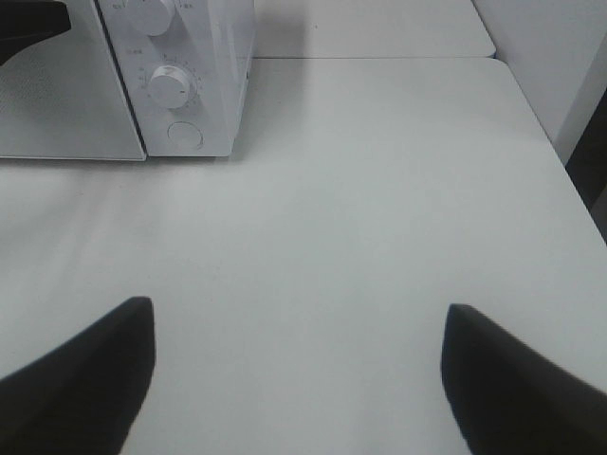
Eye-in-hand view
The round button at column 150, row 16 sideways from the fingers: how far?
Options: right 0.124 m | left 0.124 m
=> left 0.124 m
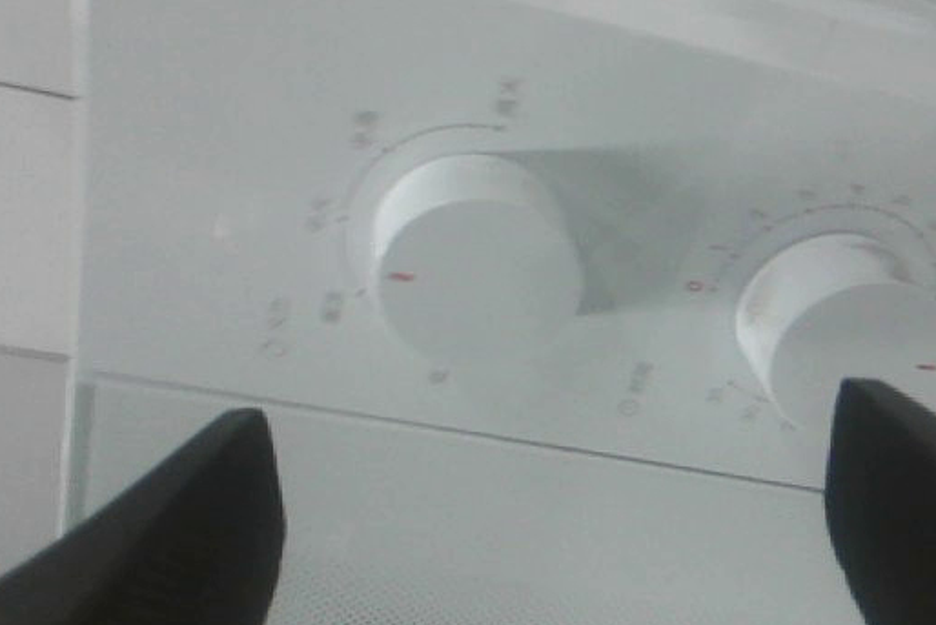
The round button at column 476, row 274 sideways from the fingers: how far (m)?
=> Left 0.013 m
